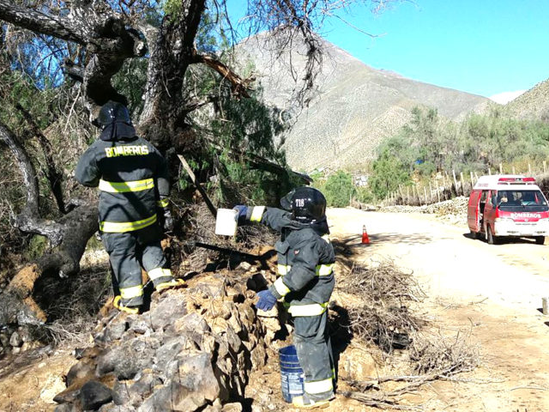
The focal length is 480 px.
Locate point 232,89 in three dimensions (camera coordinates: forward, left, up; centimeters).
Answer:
(773, 67, 188)

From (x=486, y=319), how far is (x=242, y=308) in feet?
13.8

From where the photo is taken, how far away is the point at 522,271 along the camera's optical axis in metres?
10.4

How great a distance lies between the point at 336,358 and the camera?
521 cm

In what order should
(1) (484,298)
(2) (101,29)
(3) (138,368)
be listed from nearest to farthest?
(3) (138,368), (2) (101,29), (1) (484,298)

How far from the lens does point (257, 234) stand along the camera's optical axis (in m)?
7.80

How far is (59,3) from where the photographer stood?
752cm

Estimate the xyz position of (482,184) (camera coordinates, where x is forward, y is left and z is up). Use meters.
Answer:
(15.61, -6.84, 0.69)

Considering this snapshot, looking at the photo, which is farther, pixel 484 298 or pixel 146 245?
pixel 484 298

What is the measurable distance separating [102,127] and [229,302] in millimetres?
2385

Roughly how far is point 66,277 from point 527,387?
5.25 metres

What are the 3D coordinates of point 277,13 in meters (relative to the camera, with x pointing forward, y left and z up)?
(7.59, -0.05, 3.07)

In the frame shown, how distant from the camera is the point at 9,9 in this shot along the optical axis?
4998 mm

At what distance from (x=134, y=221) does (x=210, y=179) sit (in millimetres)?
3306

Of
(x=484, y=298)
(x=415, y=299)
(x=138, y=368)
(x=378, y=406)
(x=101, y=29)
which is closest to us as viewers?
(x=138, y=368)

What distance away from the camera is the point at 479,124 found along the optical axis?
3844 centimetres

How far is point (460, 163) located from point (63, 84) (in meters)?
34.5

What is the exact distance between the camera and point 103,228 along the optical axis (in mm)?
4597

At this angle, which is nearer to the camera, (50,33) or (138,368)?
(138,368)

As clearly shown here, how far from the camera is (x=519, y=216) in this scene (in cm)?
1397

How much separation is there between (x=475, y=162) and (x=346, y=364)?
117 ft

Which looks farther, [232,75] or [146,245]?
[232,75]

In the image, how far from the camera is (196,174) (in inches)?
311
